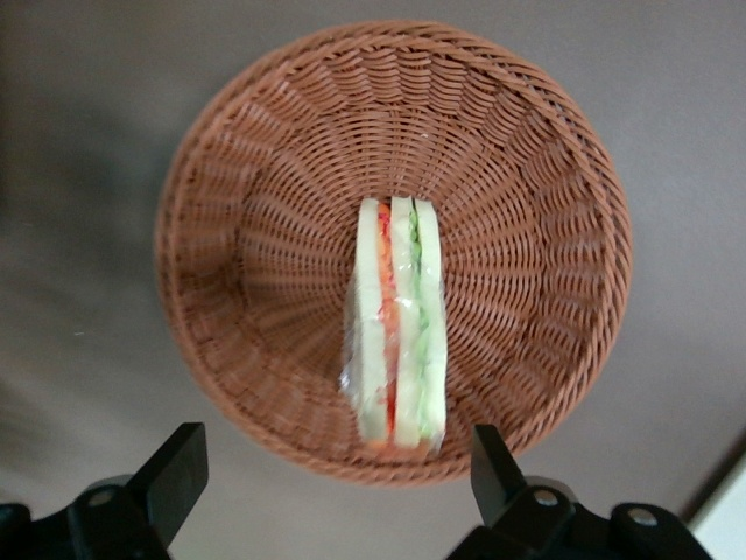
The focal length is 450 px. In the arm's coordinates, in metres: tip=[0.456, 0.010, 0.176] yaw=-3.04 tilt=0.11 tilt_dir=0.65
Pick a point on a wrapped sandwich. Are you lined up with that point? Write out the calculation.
Wrapped sandwich: at (398, 321)
Going straight down, the gripper lands at: (366, 350)
Gap right in the image ≈ 0.016 m
Gap up in the image ≈ 0.012 m
Image right, in the arm's axes = (cos(yaw), sin(yaw)) = (cos(-3.04), sin(-3.04)) = (-0.995, -0.101)
Image up, in the arm's axes = (-sin(yaw), cos(yaw)) = (0.101, -0.995)
Move = gap right · image right + gap up · image up = 0.016 · (-0.995, -0.101) + 0.012 · (0.101, -0.995) = (-0.015, -0.014) m
Goal = tip + move = (0.456, 0.010) + (-0.015, -0.014) = (0.441, -0.004) m
Length of the move = √((-0.015)² + (-0.014)²) = 0.021 m
Lined up (within 0.02 m)? 0.021 ≥ 0.02, so no
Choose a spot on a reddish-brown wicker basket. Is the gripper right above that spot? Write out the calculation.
Reddish-brown wicker basket: at (549, 198)
Going straight down, the gripper lands at: (366, 350)
Gap right in the image ≈ 0.111 m
Gap up in the image ≈ 0.076 m
Image right, in the arm's axes = (cos(yaw), sin(yaw)) = (cos(-3.04), sin(-3.04)) = (-0.995, -0.101)
Image up, in the arm's axes = (-sin(yaw), cos(yaw)) = (0.101, -0.995)
Move = gap right · image right + gap up · image up = 0.111 · (-0.995, -0.101) + 0.076 · (0.101, -0.995) = (-0.103, -0.087) m
Goal = tip + move = (0.456, 0.010) + (-0.103, -0.087) = (0.353, -0.077) m
Length of the move = √((-0.103)² + (-0.087)²) = 0.135 m
Lined up (within 0.02 m)? 0.135 ≥ 0.02, so no
